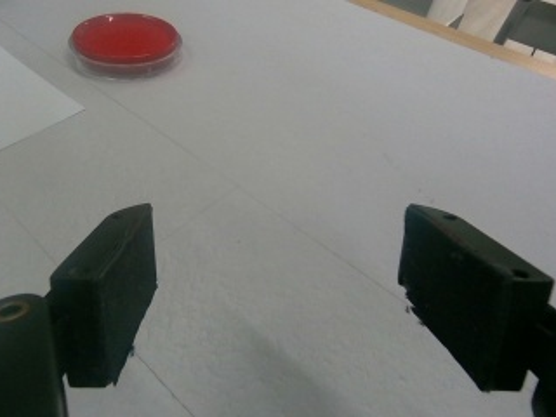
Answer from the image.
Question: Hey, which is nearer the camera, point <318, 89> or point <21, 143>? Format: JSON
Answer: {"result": "point <21, 143>"}

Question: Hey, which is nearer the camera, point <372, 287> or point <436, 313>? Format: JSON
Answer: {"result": "point <436, 313>"}

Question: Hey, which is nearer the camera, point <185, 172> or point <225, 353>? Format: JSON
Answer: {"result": "point <225, 353>"}

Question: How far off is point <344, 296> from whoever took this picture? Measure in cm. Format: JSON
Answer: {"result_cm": 16.5}

